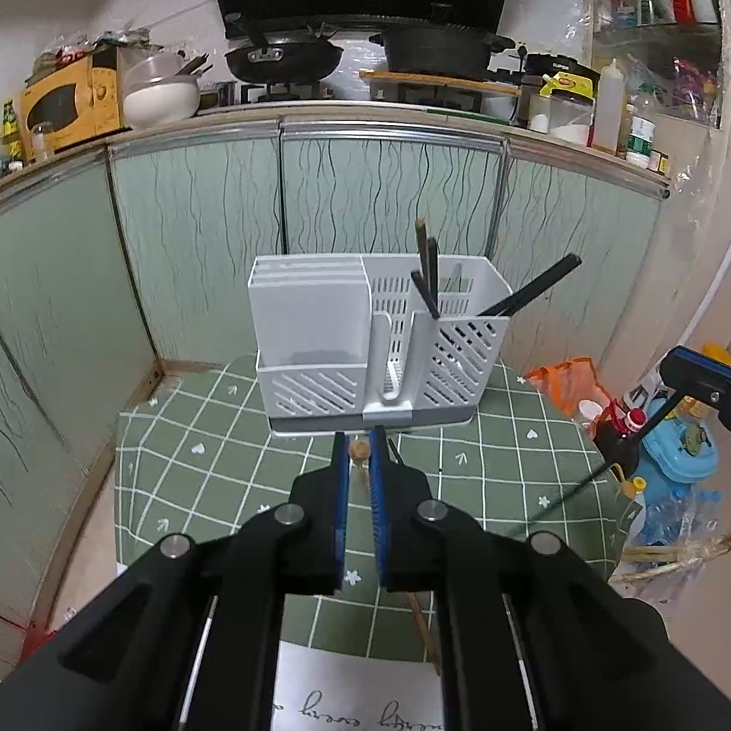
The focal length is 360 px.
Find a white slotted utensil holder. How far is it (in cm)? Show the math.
Location: (353, 349)
Edges: (258, 346), (505, 333)
Apparent size = √((505 - 258)² + (346 - 333)²) = 247 px
Physical size ≈ 23.9 cm
Depth = focal length · physical size / apparent size = 360 · 23.9 / 247 = 34.8 cm
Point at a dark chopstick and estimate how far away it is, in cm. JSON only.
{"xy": [531, 290], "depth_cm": 28.7}
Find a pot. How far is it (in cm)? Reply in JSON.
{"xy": [300, 57], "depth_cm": 66.9}
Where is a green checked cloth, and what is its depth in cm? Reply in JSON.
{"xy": [201, 464], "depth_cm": 36.5}
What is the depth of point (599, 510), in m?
0.321
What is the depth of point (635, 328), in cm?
74.0
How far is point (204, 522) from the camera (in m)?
0.314
